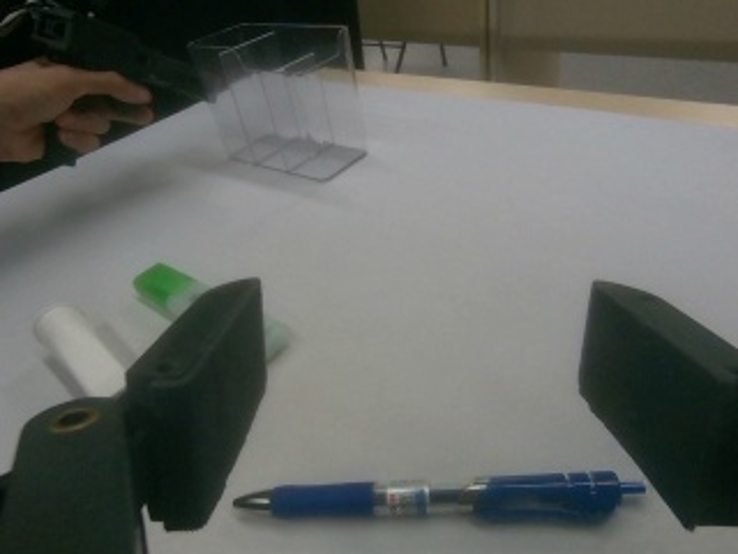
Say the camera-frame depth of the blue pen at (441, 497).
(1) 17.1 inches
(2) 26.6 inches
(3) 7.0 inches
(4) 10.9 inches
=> 3
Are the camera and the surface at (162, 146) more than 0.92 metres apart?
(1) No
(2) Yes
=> 1
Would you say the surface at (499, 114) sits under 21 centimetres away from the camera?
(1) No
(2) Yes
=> 1
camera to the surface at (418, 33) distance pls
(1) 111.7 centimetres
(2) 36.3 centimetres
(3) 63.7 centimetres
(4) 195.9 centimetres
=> 4
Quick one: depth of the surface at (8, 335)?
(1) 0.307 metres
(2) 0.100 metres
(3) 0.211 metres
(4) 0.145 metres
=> 1
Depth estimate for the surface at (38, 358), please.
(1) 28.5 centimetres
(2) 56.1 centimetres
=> 1
